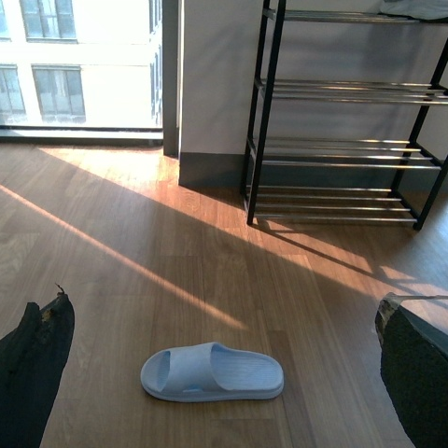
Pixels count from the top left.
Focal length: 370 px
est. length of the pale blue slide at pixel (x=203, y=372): 24.1 centimeters
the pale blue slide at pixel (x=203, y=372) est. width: 9.1 centimeters
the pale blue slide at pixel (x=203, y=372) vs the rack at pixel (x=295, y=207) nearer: the pale blue slide
